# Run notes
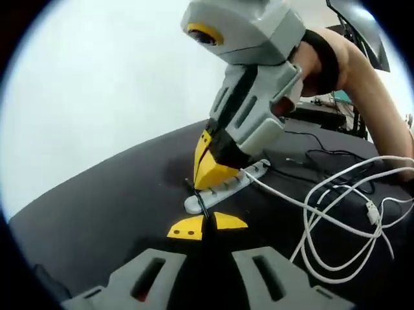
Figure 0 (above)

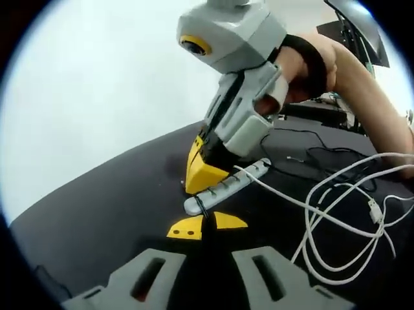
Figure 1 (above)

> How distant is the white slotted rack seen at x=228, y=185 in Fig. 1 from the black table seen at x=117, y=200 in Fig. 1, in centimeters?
Best guess: 14.7 cm.
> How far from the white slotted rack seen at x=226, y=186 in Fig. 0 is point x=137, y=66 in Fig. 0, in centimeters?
38.6 cm or so.
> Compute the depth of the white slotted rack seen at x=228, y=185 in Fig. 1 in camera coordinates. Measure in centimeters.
It's 14.4 cm away.
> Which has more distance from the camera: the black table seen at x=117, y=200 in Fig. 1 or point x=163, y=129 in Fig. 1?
Point x=163, y=129 in Fig. 1 is the farther one.
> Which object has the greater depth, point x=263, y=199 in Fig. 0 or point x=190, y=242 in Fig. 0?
Point x=263, y=199 in Fig. 0, by depth.
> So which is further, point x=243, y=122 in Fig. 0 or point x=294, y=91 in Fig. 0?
I'd go with point x=243, y=122 in Fig. 0.
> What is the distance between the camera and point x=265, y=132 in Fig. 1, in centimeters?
That's 8.3 cm.
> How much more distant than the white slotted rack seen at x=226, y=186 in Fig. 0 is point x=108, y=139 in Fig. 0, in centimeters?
It's 13.2 cm farther away.
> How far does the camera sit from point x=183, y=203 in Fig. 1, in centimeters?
13.7 cm, roughly.
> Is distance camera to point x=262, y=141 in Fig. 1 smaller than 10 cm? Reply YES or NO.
NO.
